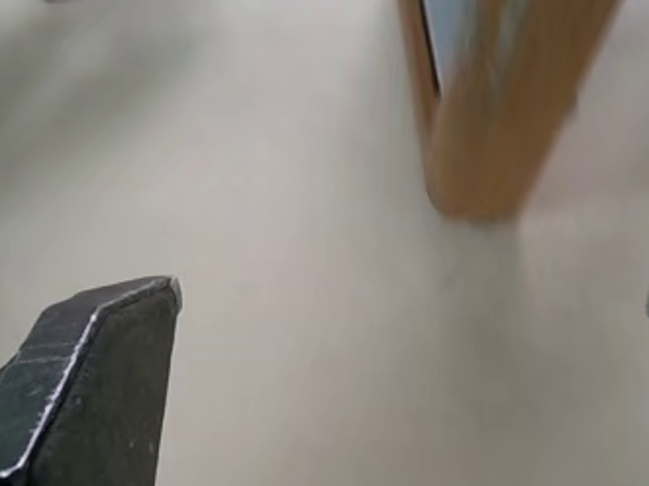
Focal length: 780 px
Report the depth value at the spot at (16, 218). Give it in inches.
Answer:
11.3 in
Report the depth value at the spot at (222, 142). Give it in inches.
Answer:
10.7 in
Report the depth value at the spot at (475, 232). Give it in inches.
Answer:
8.6 in
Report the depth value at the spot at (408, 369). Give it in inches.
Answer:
8.1 in
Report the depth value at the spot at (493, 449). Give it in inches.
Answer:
7.4 in
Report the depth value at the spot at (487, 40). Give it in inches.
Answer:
6.6 in
